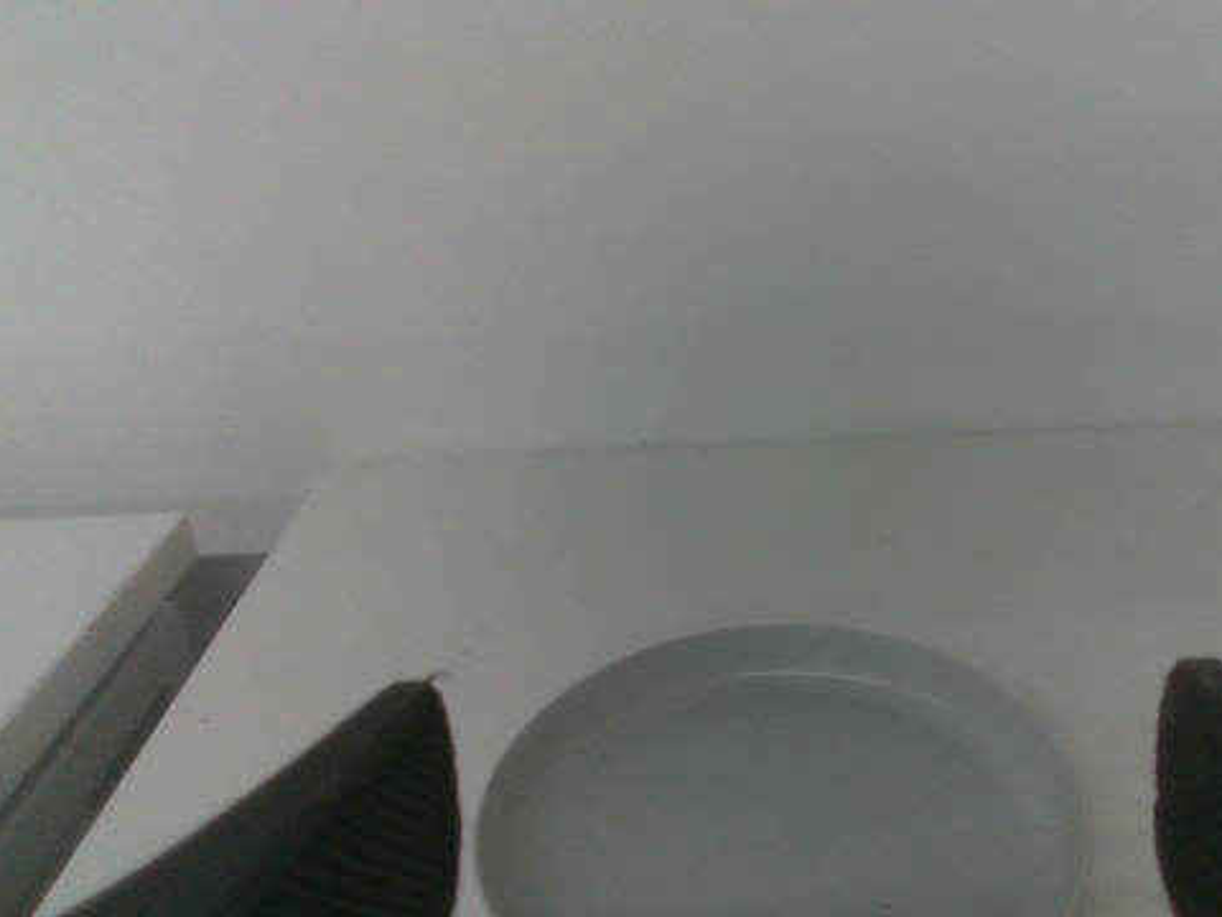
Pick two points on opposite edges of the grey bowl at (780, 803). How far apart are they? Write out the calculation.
Actual size ≈ 19.3 cm
Opposite edges: (497, 771), (1070, 771)
Apparent size = 1070 - 497 = 573 px
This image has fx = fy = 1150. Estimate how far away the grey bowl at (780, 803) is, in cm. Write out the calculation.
Depth = focal length · actual size / apparent size = 1150 · 19.3 / 573 = 38.7 cm
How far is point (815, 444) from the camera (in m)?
0.662
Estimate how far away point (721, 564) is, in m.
0.542
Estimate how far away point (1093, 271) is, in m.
0.636
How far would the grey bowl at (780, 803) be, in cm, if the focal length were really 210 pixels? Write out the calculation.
Depth = focal length · actual size / apparent size = 210 · 19.3 / 573 = 7.1 cm
